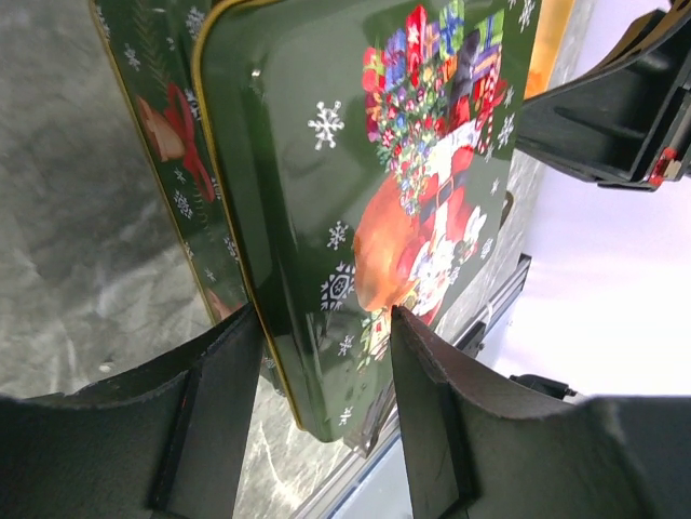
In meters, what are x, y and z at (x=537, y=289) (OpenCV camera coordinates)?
(0.343, 0.048, 0.747)

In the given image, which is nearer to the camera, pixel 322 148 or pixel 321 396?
pixel 322 148

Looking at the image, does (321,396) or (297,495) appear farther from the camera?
(297,495)

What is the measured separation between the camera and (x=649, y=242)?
597 millimetres

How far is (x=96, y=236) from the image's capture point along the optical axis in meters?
0.144

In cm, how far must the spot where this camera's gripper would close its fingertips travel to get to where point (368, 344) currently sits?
3.4

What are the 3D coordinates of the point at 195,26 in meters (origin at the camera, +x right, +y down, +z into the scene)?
(-0.035, -0.055, 0.098)

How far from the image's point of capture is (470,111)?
0.169 meters

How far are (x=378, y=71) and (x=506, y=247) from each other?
1.725ft

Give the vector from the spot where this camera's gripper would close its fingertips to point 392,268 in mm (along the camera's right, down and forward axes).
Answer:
(25, -15, 17)

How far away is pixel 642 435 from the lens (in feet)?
0.103

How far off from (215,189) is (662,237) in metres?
0.664

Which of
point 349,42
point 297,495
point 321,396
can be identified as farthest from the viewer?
point 297,495

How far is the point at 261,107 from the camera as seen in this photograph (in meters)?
0.095

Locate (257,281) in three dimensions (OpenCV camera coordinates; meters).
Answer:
(-0.027, 0.006, 0.132)

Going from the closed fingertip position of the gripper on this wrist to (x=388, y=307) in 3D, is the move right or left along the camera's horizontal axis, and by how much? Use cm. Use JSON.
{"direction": "right", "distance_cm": 2.4}

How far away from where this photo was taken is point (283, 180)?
10.6 cm

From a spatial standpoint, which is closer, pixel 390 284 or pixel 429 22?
pixel 429 22

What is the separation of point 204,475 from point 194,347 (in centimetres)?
2.8

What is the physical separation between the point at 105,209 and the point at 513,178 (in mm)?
452

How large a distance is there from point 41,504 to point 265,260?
3.24 inches

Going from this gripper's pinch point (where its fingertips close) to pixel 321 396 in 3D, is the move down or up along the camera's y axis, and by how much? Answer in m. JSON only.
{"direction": "down", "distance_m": 0.033}

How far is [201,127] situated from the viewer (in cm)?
11.5

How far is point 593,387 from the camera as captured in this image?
75.7 centimetres

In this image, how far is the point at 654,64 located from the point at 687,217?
44.8 centimetres

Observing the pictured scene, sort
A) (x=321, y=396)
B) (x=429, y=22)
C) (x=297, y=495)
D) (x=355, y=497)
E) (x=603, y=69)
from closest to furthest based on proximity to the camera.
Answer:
(x=429, y=22), (x=321, y=396), (x=603, y=69), (x=297, y=495), (x=355, y=497)

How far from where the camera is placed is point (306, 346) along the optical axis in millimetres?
142
